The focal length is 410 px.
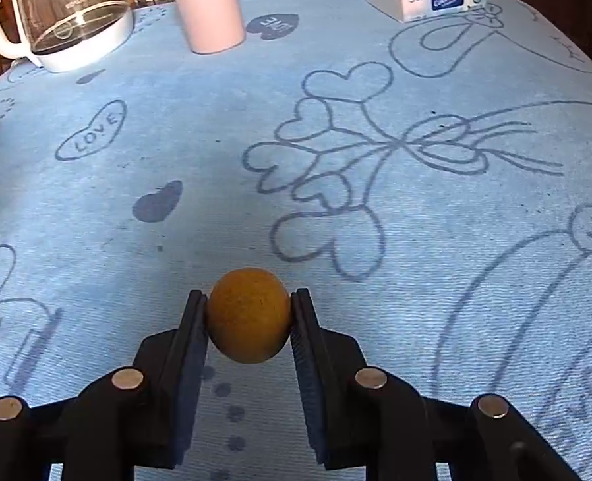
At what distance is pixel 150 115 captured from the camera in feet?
1.029

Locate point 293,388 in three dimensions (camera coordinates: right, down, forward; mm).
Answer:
(0, 62, 163)

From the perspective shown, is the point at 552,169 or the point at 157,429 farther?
the point at 552,169

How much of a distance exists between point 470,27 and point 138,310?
40.8cm

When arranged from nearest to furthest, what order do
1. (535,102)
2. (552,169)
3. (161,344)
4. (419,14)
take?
(161,344) → (552,169) → (535,102) → (419,14)

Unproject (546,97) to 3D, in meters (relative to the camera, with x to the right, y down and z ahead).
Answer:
(0.211, -0.109, 0.272)

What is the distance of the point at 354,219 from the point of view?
0.220 meters

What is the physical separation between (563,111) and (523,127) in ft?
0.170

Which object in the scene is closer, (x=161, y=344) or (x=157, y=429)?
(x=157, y=429)

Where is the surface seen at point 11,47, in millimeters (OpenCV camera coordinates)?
(-384, -258, 405)

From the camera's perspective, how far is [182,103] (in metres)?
0.318

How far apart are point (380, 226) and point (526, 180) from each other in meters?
0.104

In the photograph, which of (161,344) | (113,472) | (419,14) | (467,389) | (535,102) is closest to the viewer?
(113,472)

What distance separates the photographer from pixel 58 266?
218 millimetres

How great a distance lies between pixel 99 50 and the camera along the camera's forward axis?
16.56 inches

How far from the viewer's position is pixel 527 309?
0.559 ft

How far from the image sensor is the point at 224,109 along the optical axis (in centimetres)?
30.6

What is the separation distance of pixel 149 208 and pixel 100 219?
0.035 m

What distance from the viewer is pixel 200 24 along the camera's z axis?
0.360 m

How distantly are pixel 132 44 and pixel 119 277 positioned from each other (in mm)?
346

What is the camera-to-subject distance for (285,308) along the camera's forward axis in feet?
0.373

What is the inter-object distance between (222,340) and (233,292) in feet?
0.047

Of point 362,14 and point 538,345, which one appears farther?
point 362,14
